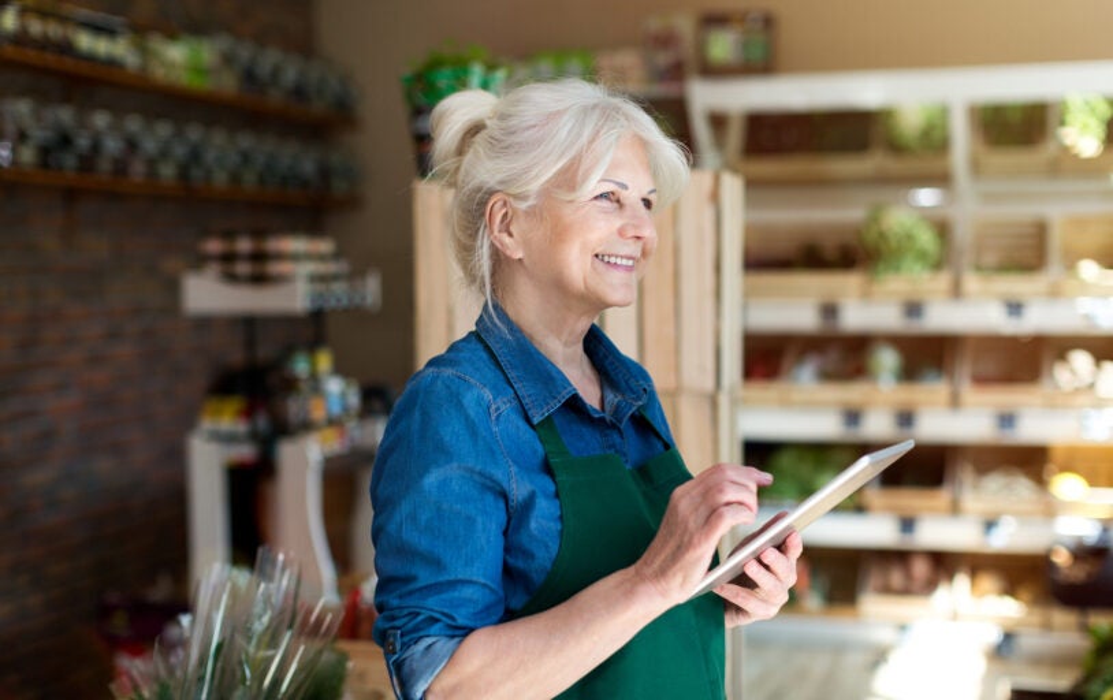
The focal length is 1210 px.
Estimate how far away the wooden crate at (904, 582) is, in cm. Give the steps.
Edges: (858, 589), (950, 589)
Real size ~ 36.8 cm
Size in the image = 950 - 858 = 92 px
Depth = focal length * real size / size in the image = 1210 * 36.8 / 92 = 484.0 cm
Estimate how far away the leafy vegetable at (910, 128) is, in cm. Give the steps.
Edges: (882, 127), (948, 127)
Real size ~ 26.8 cm
Size in the image = 948 - 882 = 66 px
Depth = focal length * real size / size in the image = 1210 * 26.8 / 66 = 491.3 cm
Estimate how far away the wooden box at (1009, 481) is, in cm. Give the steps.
Edges: (959, 501), (1051, 501)
Real size ~ 36.1 cm
Size in the image = 1051 - 959 = 92 px
Depth = focal length * real size / size in the image = 1210 * 36.1 / 92 = 474.8 cm
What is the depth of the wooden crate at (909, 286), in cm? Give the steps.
Edges: (865, 289), (953, 284)
Real size ~ 34.2 cm
Size in the image = sqrt((953 - 865)**2 + (289 - 284)**2) = 88 px
Depth = focal length * real size / size in the image = 1210 * 34.2 / 88 = 470.2 cm
